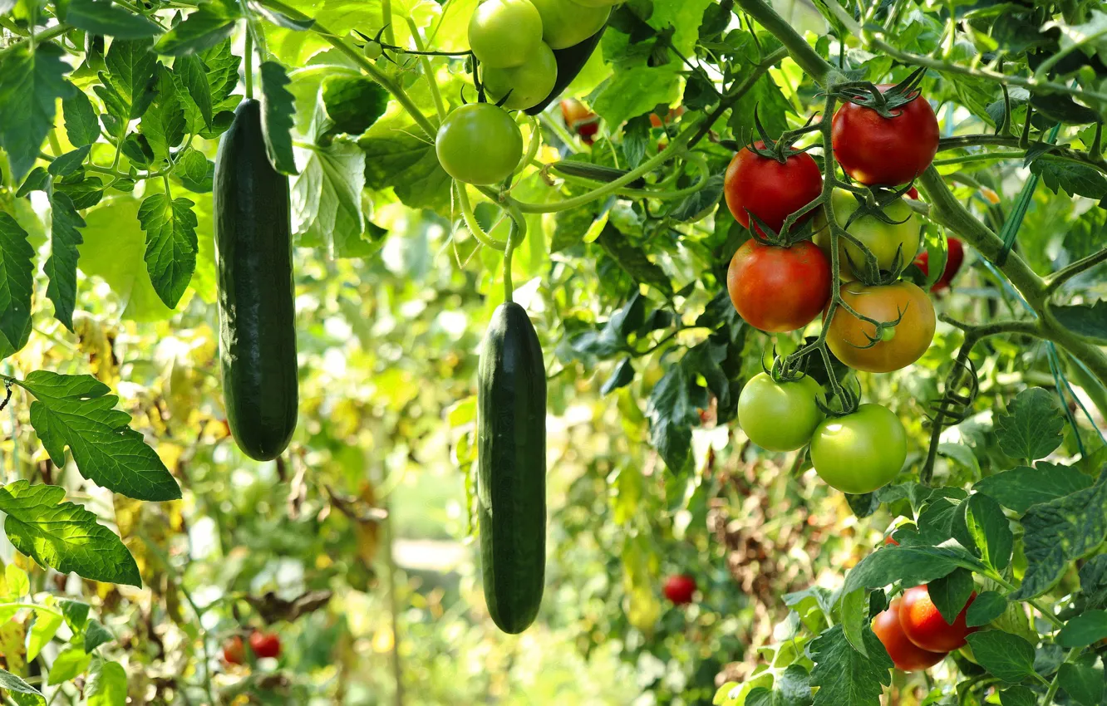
I need the width of the cluster of tomato @ (807, 286). Measure in inches.
=> Around 5 inches
Need depth of the cluster of tomato @ (807, 286) from the camera. Measure in inches.
=> Around 32 inches
Length of the dark green cucumber @ (256, 289), in inches?
=> Around 8 inches
If you measured the cluster of tomato @ (807, 286) with a tape, what would you get along its longest side, in inches?
=> Around 9 inches
How broad is the green unripe tomato @ (859, 449), in inches?
=> Around 2 inches
